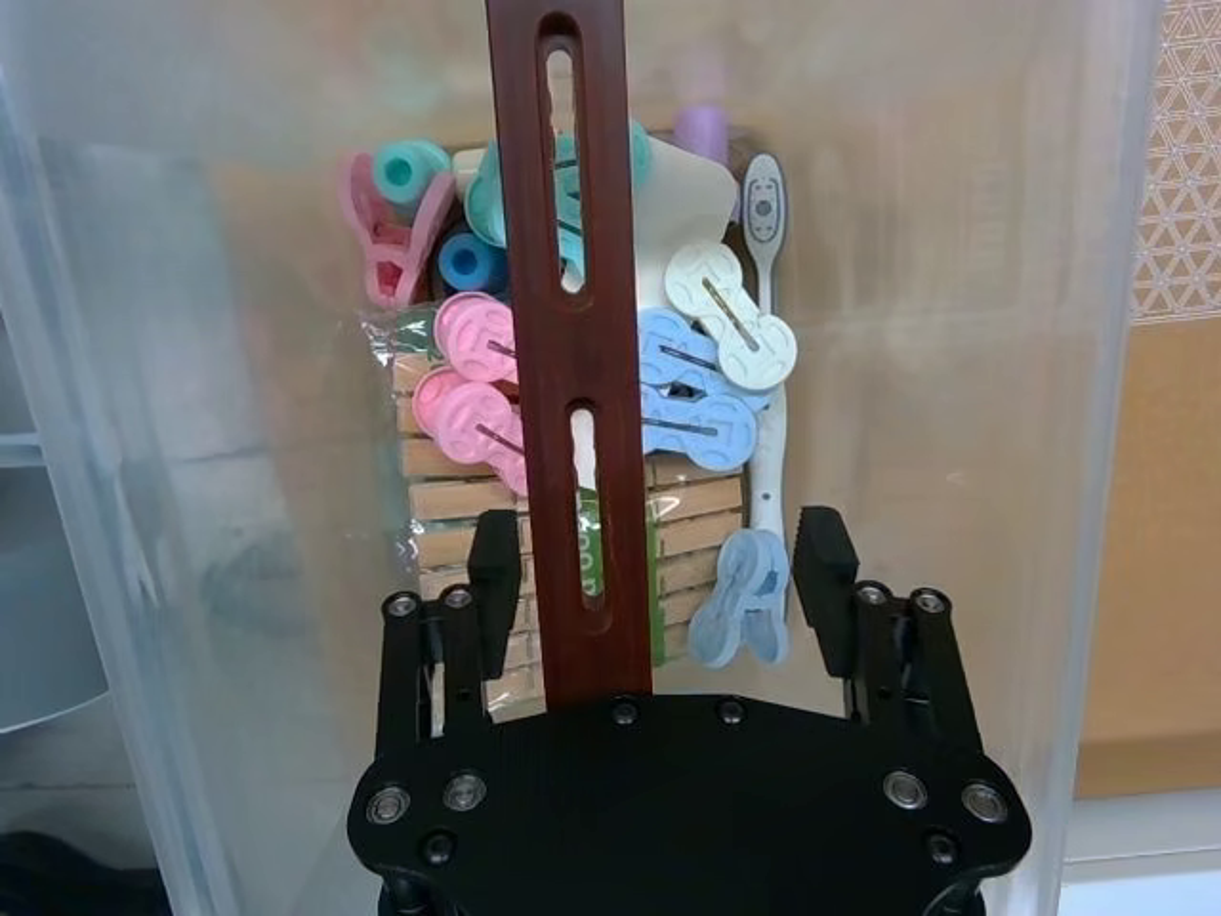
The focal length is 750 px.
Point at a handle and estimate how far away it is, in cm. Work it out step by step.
Pixel: (594, 287)
Endpoints: (516, 355), (635, 345)
Span in the image = √((635 - 516)² + (355 - 345)²) = 119 px
Actual span ≈ 2.0 cm
Depth = focal length × actual span / span in the image = 750 × 2.0 / 119 = 12.6 cm
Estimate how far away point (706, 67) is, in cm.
25.8
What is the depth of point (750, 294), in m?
0.27
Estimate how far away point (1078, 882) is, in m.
0.32
